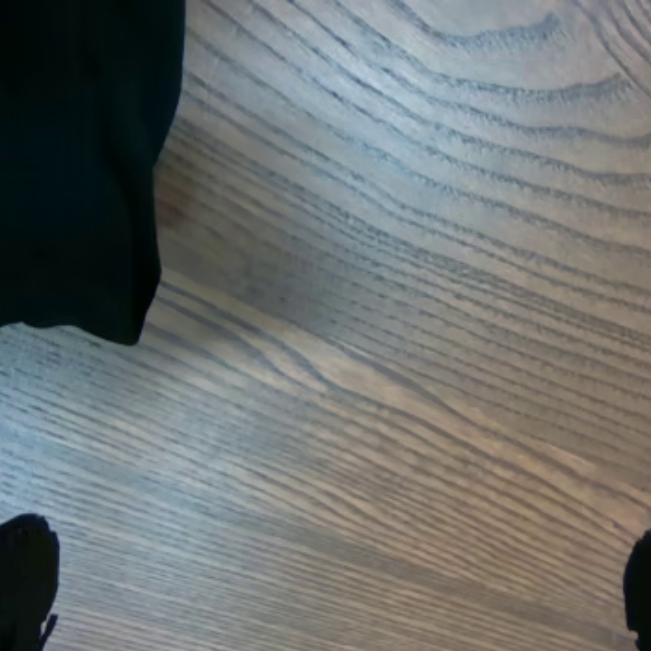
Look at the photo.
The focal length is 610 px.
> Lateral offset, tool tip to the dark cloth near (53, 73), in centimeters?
4.9 centimeters left
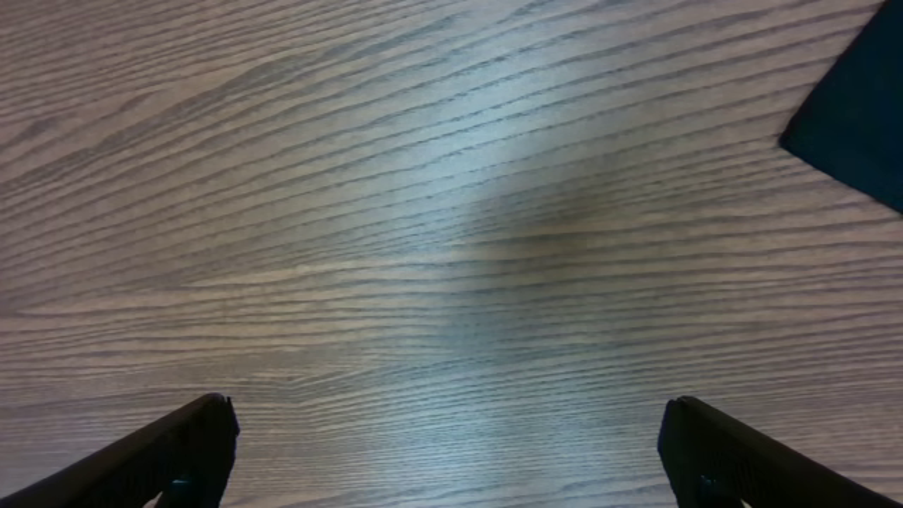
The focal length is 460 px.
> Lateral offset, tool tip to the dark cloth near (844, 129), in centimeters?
19.2 centimeters right
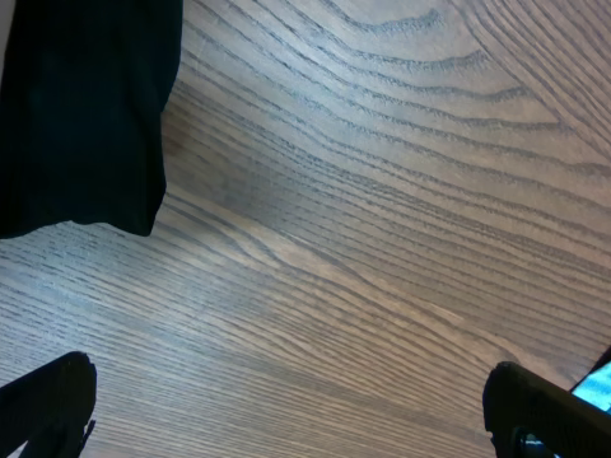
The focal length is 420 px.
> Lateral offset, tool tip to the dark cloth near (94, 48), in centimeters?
4.9 centimeters left
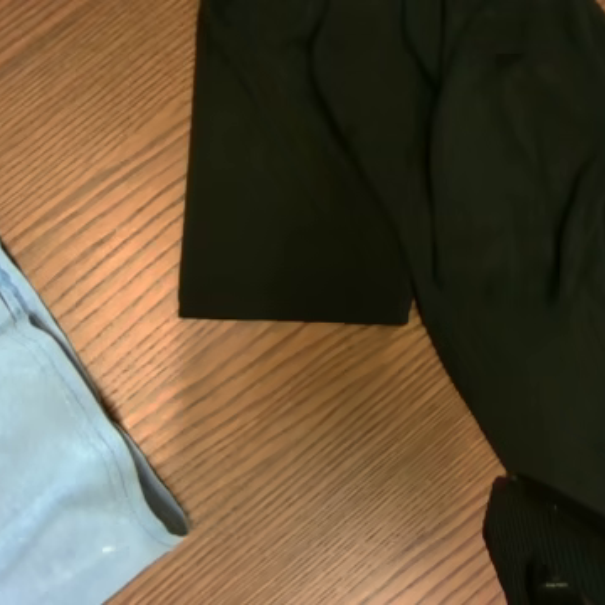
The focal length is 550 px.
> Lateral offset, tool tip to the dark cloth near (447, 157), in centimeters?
12.6 centimeters right
